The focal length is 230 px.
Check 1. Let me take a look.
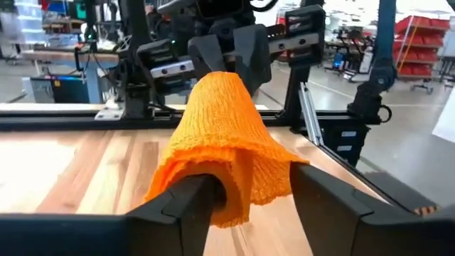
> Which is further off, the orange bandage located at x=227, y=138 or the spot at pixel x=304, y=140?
That's the spot at pixel x=304, y=140.
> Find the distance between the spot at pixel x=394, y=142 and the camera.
That's 252.2 cm.
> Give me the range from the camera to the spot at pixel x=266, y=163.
11.0 cm from the camera.
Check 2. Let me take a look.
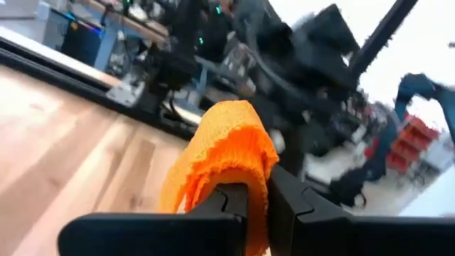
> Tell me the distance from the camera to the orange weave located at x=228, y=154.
It's about 8.1 cm away.
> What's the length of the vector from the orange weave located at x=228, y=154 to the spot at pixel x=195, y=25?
Looks like 43.6 cm.
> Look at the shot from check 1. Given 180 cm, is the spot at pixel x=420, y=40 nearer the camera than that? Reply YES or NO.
NO
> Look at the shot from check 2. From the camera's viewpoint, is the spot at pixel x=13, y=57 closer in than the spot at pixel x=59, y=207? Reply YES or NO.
NO
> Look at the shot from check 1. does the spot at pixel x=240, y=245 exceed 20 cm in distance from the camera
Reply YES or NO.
YES
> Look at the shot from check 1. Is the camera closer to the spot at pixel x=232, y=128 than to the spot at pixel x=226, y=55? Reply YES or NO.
YES
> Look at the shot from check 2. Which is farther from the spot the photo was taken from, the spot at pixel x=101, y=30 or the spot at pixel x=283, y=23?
That would be the spot at pixel x=101, y=30.
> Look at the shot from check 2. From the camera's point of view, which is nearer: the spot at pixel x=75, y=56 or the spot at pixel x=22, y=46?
The spot at pixel x=22, y=46 is nearer.
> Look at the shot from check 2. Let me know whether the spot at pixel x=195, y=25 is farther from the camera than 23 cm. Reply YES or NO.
YES
